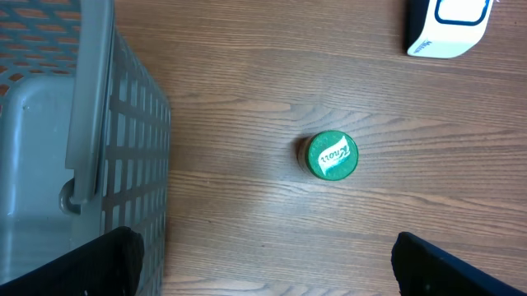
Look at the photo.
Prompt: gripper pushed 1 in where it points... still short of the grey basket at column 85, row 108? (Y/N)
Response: Y

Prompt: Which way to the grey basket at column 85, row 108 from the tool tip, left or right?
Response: left

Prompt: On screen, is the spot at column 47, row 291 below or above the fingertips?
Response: below

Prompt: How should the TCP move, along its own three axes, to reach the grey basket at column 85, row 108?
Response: 3.9 in left, 1.1 in up, 2.8 in forward

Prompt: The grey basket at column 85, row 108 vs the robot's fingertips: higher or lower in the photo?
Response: higher

